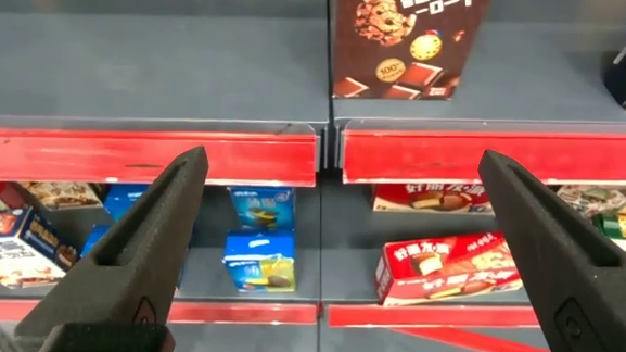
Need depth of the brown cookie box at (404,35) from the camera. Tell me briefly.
Estimated at 22.0 centimetres.

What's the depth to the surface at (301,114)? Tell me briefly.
It's about 25.7 centimetres away.

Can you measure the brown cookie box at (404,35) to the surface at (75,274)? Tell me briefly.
roughly 21.0 centimetres

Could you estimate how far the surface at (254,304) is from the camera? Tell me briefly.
Depth: 58.0 centimetres.

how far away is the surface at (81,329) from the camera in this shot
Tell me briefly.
6.1 centimetres.

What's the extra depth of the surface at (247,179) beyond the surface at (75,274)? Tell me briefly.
About 18.8 centimetres further away.

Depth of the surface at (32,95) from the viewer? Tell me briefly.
Its depth is about 27.0 centimetres.

